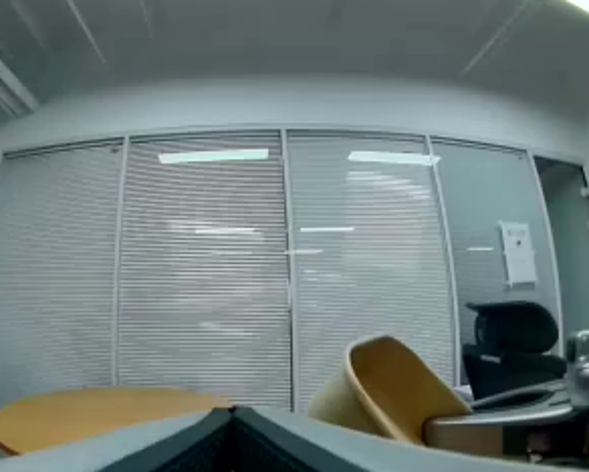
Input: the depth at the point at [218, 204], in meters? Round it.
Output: 1.92 m
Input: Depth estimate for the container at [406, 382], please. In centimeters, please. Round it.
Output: 22 cm
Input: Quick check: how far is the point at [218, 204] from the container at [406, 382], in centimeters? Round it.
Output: 182 cm
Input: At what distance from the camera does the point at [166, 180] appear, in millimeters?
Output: 1903 mm
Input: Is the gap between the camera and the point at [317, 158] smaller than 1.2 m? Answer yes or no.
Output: no
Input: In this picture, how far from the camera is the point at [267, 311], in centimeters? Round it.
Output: 179 cm
